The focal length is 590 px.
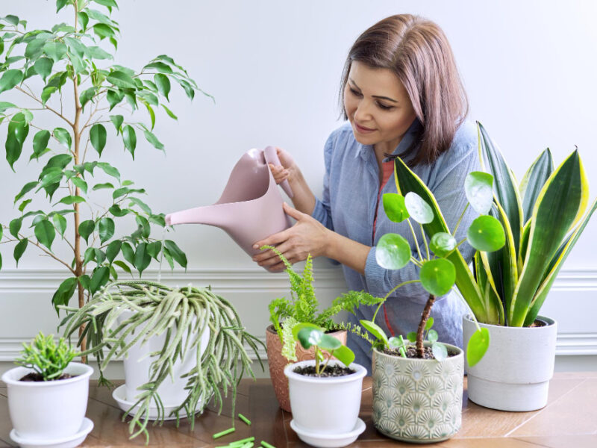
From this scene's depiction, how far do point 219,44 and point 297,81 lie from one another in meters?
0.24

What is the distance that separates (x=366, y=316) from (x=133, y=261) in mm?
626

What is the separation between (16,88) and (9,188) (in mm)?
272

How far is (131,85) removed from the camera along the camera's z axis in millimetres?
1260

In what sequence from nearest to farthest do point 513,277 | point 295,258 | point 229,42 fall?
point 513,277 < point 295,258 < point 229,42

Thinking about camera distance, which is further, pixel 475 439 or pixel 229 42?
pixel 229 42

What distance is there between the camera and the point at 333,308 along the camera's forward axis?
3.39 feet

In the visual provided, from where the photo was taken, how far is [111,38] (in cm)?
133

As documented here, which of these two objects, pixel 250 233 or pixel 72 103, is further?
pixel 72 103

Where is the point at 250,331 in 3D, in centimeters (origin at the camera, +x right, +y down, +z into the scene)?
(-14, 31, 169)

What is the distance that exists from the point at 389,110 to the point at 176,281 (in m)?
0.77

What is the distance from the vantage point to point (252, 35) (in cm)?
161

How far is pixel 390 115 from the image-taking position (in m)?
1.32

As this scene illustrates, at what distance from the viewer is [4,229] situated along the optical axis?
5.43ft

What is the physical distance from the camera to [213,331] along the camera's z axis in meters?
0.96

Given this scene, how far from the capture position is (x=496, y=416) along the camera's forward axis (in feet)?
3.43

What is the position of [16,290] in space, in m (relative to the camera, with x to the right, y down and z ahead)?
(-0.78, 0.19, 1.64)

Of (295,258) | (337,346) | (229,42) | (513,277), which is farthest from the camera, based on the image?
(229,42)

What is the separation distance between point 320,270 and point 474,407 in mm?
699

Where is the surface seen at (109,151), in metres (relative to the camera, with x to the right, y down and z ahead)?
(-0.52, -0.20, 1.62)

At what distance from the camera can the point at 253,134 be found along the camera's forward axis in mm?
1647

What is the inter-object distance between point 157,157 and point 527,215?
979mm

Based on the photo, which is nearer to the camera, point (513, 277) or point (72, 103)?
point (513, 277)
